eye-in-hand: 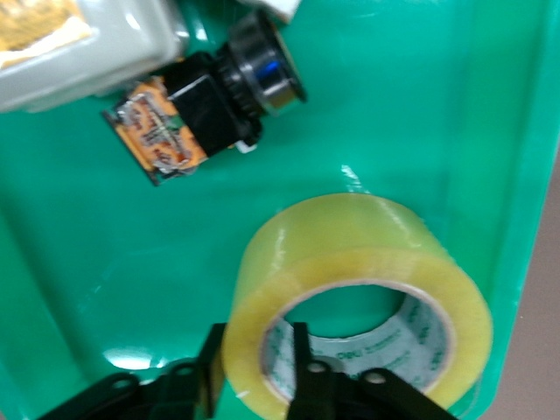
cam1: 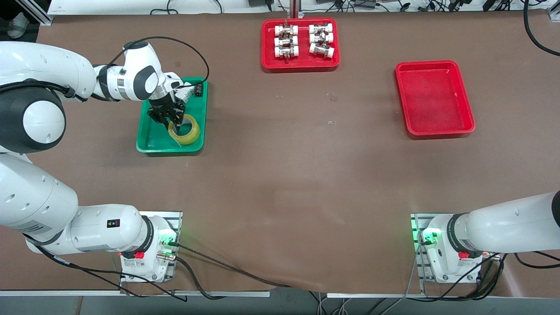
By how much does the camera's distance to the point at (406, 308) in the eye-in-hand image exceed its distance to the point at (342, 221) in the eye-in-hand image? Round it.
0.05 metres

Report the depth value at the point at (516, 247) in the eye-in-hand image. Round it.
0.14 metres

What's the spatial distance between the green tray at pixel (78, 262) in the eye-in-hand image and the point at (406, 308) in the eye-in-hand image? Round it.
0.17 metres

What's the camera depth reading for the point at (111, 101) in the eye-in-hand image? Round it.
0.14 metres

